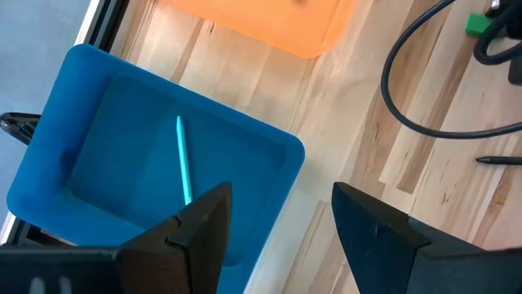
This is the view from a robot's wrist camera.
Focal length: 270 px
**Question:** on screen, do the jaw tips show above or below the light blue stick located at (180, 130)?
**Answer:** Below

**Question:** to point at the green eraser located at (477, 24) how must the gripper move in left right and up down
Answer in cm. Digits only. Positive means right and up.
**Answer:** 24.0, 8.9

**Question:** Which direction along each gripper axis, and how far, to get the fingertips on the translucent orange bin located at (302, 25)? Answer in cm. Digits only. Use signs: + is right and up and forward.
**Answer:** 3.6, 8.7, 25.3

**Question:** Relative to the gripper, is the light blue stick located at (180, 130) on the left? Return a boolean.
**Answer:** True

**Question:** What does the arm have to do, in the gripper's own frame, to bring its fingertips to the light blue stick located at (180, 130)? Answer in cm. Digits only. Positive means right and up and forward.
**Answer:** -10.9, -3.0, 20.6

